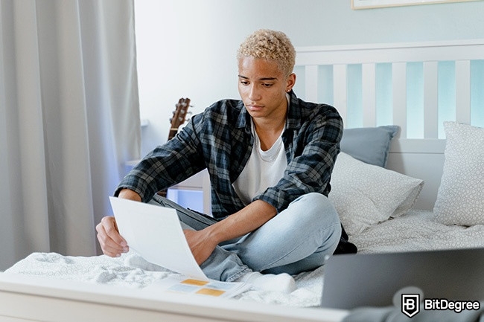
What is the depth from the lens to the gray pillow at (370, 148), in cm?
281.1
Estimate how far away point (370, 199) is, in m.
2.541
